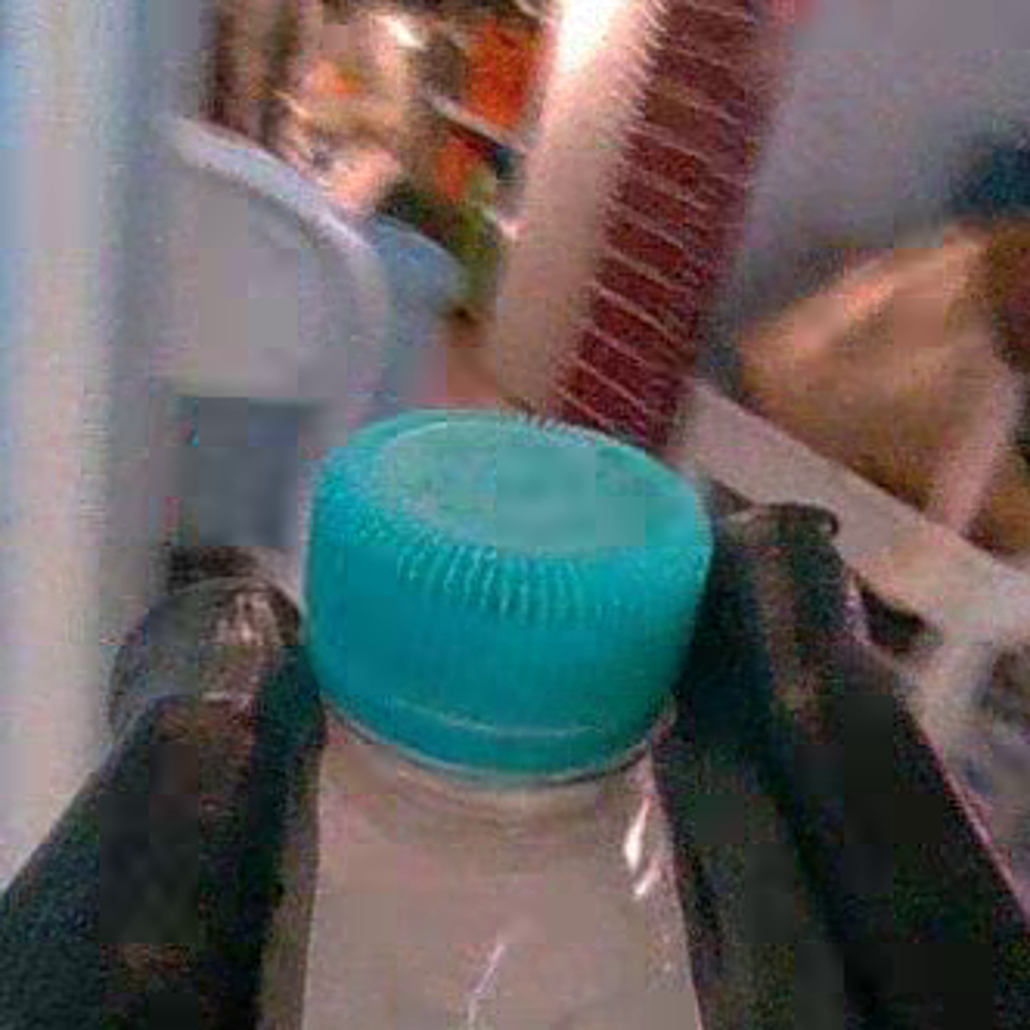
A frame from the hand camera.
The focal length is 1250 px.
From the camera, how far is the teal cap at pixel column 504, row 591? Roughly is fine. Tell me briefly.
The distance from the camera to the teal cap at pixel column 504, row 591 is 3in.
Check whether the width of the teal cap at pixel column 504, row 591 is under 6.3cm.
Yes.
